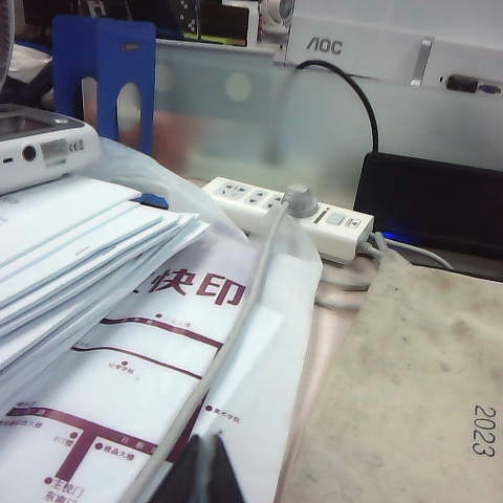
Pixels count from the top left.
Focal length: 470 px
With respect to the gripper tips, the lateral displacement of the canvas bag near (432, 368) is 5.4 inches right.
To grasp the white power strip near (335, 231), the jaws have to slide right.
The axial distance from the jaws to the canvas bag near (432, 368) is 7.7 inches.
The axial distance from the jaws to the white power strip near (335, 231) is 14.3 inches.
